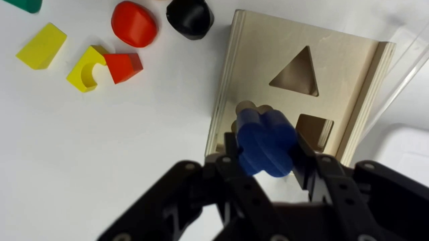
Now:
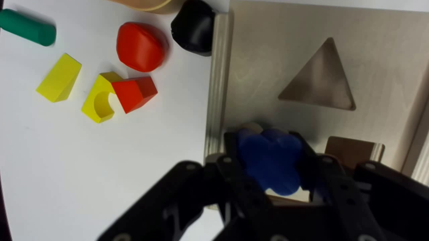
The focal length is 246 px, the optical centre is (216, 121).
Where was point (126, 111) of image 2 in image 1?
[115, 82]
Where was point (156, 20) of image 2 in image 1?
[148, 2]
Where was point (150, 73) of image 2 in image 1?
[138, 50]
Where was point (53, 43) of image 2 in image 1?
[38, 11]
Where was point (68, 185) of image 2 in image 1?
[38, 157]
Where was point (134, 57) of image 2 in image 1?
[128, 32]
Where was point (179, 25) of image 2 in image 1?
[173, 9]
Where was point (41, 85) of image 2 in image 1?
[22, 51]
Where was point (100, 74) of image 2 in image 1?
[91, 46]
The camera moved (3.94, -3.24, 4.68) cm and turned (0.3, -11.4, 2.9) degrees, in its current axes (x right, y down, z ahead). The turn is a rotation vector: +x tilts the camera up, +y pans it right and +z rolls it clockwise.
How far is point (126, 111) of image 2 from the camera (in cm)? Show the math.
Same point in image 1: (115, 82)
Lens distortion: small
With the camera's turn undone = (115, 82) rotated by (-0.3, 11.4, -2.9) degrees = (167, 89)
Parallax in x = 167 - 126 = 41 px
Pixels from centre = 167 - 216 = -49 px
Depth = (focal length · move right - pixels from centre · move ahead) / parallax = (246 · 3.94 - (-49) · 4.68) / 41 = (969.24 - (-229.32)) / 41 = 1198.56 / 41 = 29.2 cm
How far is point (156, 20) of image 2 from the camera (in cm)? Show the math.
Same point in image 1: (148, 2)
Lens distortion: small
With the camera's turn undone = (148, 2) rotated by (-0.3, 11.4, -2.9) degrees = (193, 10)
Parallax in x = 193 - 156 = 37 px
Pixels from centre = 193 - 216 = -23 px
Depth = (focal length · move right - pixels from centre · move ahead) / parallax = (246 · 3.94 - (-23) · 4.68) / 37 = (969.24 - (-107.64)) / 37 = 1076.88 / 37 = 29.1 cm
